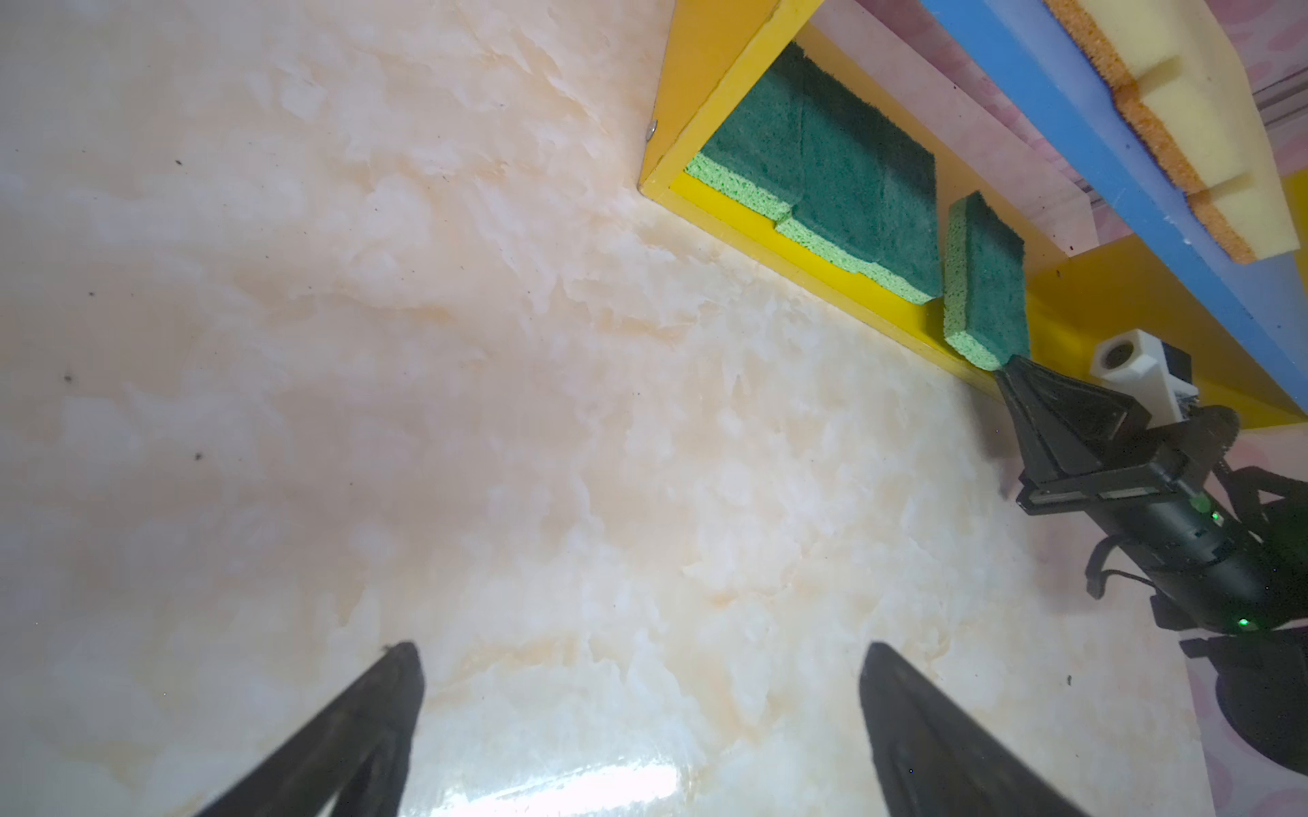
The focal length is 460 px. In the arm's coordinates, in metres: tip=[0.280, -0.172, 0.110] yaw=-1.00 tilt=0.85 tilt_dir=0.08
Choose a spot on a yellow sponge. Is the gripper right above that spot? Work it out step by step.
Yellow sponge: at (1165, 58)
Spot straight below the gripper: (509, 608)
Gap right in the picture: about 0.203 m
Gap up in the picture: about 0.196 m
Picture right, in the arm's axes = (cos(yaw), sin(yaw)) = (cos(-1.00), sin(-1.00)) = (0.540, -0.841)
Picture up, in the arm's axes = (-sin(yaw), cos(yaw)) = (0.841, 0.540)
Move = gap right * picture right + gap up * picture up = 0.203 * (0.540, -0.841) + 0.196 * (0.841, 0.540) = (0.274, -0.065) m
Goal = tip + move = (0.280, -0.172) + (0.274, -0.065) = (0.554, -0.237) m
Distance to move = sqrt(0.274^2 + (-0.065)^2) = 0.282 m
Lined up (within 0.02 m)? 0.282 >= 0.02, so no
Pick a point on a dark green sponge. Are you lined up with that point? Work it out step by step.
Dark green sponge: at (865, 211)
Spot straight below the gripper: (509, 608)
Gap right in the picture: about 0.202 m
Gap up in the picture: about 0.214 m
Picture right, in the arm's axes = (cos(yaw), sin(yaw)) = (cos(-1.00), sin(-1.00)) = (0.540, -0.841)
Picture up, in the arm's axes = (-sin(yaw), cos(yaw)) = (0.841, 0.540)
Move = gap right * picture right + gap up * picture up = 0.202 * (0.540, -0.841) + 0.214 * (0.841, 0.540) = (0.289, -0.054) m
Goal = tip + move = (0.280, -0.172) + (0.289, -0.054) = (0.569, -0.226) m
Distance to move = sqrt(0.289^2 + (-0.054)^2) = 0.294 m
Lined up (within 0.02 m)? 0.294 >= 0.02, so no
